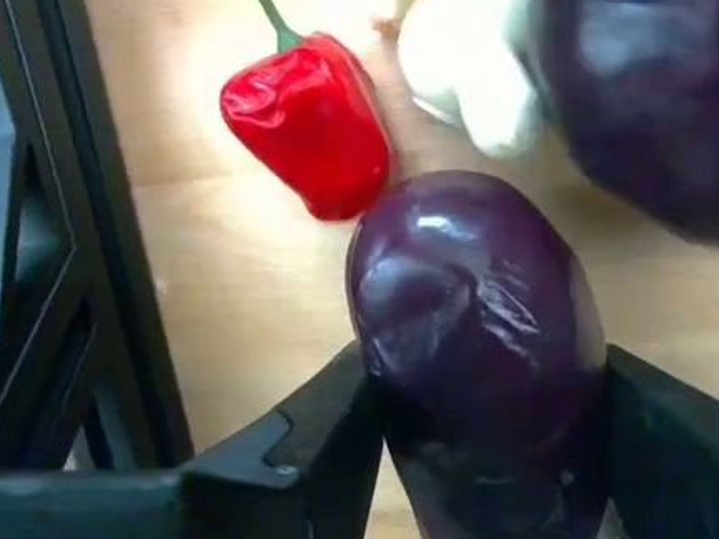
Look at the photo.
true distance the point at (92, 0) to the point at (618, 97) (inches):
5.2
the point at (47, 488) depth (inches):
1.4
real distance the point at (112, 222) to the point at (205, 531) (inches):
4.9
nearer the camera, the point at (112, 222) or the point at (205, 531):
point at (205, 531)
the point at (618, 97) depth from viewpoint (inches):
2.8
the point at (476, 411) depth from viewpoint (inches):
3.3
depth at the point at (92, 0) (inches):
5.6
distance from camera to the point at (49, 12) (inches):
5.3
